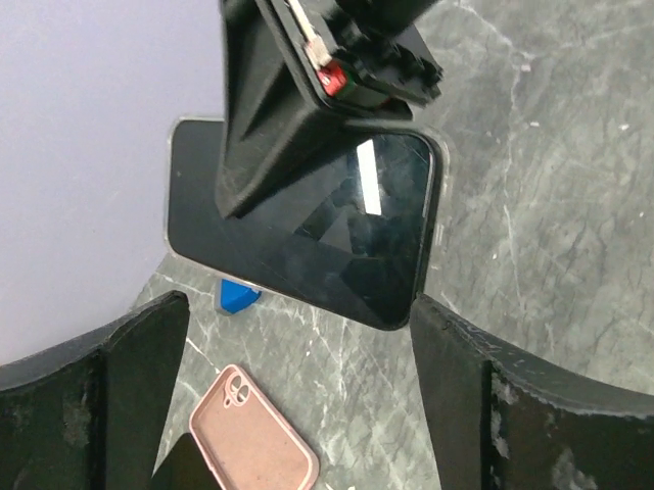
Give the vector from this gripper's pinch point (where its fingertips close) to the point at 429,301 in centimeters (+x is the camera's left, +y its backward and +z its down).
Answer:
(-4.0, 1.9, -0.2)

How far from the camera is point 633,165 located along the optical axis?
1.025 ft

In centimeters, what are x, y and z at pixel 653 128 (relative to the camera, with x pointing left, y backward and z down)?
(-23.3, -31.8, -8.3)

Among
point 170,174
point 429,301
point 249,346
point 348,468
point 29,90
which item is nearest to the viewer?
point 429,301

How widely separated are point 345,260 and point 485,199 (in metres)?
0.240

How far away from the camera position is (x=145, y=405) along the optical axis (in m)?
0.110

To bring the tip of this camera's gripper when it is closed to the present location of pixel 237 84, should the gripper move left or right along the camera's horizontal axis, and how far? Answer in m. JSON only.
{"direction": "left", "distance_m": 0.027}

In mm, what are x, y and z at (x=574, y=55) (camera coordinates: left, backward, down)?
(-219, -393, -167)

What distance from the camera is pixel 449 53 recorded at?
1.635ft

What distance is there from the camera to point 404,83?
0.525ft

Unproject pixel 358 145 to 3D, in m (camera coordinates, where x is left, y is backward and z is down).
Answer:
(-0.011, -0.161, -0.036)

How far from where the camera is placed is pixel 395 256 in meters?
0.156

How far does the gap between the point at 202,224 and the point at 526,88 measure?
33.6 centimetres

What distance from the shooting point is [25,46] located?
1.572 feet

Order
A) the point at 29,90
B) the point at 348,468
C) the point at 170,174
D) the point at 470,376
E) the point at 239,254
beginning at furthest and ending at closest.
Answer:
the point at 29,90, the point at 348,468, the point at 170,174, the point at 239,254, the point at 470,376

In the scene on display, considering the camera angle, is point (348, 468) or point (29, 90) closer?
point (348, 468)

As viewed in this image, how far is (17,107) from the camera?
489 mm

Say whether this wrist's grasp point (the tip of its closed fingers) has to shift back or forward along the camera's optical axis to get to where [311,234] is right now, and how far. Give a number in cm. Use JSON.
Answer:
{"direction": "forward", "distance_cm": 2.9}

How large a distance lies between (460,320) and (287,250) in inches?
3.50

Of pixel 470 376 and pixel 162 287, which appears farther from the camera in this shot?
pixel 162 287

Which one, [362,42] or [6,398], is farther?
[362,42]

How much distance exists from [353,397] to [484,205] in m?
0.189

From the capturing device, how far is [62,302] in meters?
0.574

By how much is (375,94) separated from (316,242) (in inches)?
2.38

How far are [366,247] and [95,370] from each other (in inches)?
3.99

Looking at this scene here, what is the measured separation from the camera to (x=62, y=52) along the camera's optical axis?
19.83 inches

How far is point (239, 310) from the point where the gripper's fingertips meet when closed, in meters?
0.349
